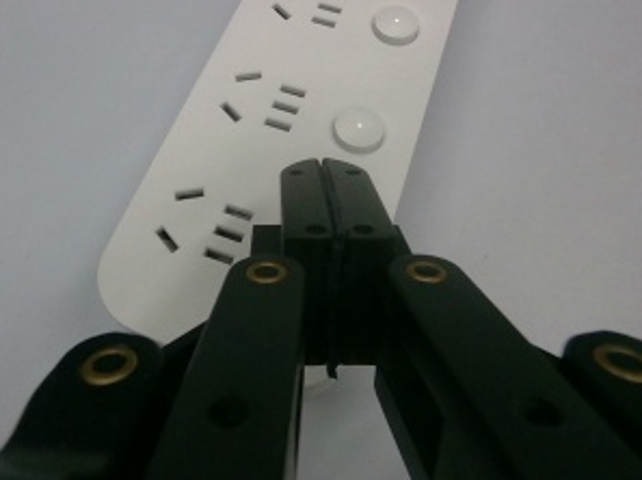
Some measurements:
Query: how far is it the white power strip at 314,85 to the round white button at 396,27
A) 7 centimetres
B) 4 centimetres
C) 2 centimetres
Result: B)
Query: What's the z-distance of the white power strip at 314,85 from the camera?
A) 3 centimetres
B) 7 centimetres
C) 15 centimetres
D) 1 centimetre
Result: C)
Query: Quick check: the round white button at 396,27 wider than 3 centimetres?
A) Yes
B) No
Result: B)
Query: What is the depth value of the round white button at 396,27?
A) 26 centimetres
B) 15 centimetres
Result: B)
